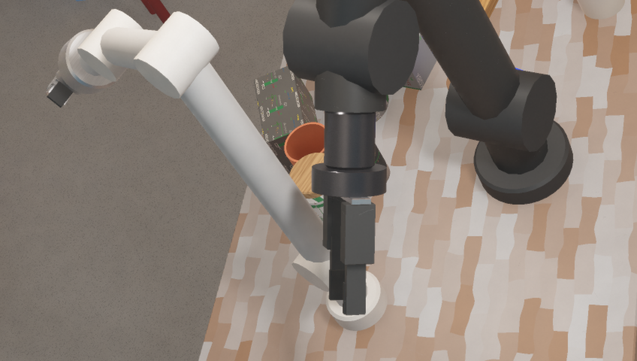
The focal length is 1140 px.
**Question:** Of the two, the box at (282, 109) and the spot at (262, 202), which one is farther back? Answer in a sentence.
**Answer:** When the box at (282, 109) and the spot at (262, 202) are compared by camera distance, the farther is the box at (282, 109).

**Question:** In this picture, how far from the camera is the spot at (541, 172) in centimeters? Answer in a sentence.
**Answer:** The distance from the camera to the spot at (541, 172) comes out to 145 cm.

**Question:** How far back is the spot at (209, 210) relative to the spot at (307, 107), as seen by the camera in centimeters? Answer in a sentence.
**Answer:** Measured from the camera, the spot at (209, 210) sits behind the spot at (307, 107) by 112 cm.

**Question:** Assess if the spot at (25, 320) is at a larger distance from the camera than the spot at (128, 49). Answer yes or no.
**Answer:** Yes

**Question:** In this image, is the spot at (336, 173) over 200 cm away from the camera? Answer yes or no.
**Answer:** No

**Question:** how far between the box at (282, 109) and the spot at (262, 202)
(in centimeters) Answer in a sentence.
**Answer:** A string stretched from the box at (282, 109) to the spot at (262, 202) would measure 38 cm.

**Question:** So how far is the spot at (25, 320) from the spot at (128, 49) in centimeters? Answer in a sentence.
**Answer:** The distance separating the spot at (25, 320) and the spot at (128, 49) is roughly 178 cm.

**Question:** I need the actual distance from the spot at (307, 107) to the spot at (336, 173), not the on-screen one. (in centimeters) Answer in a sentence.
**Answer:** Going straight from the spot at (307, 107) to the spot at (336, 173) covers 52 cm.

